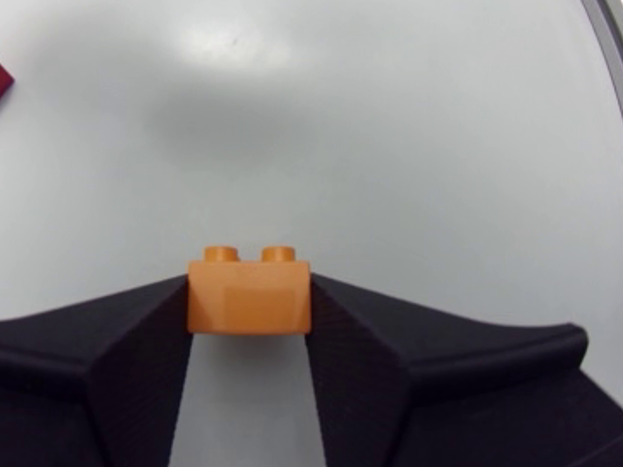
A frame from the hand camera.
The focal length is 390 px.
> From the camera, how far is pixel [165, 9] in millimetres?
Approx. 152 mm
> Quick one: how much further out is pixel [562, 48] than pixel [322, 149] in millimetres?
Approx. 39 mm
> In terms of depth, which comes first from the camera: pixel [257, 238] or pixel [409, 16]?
Pixel [257, 238]
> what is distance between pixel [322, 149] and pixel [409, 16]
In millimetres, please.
Approx. 92 mm
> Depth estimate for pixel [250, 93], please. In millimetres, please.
Approx. 151 mm
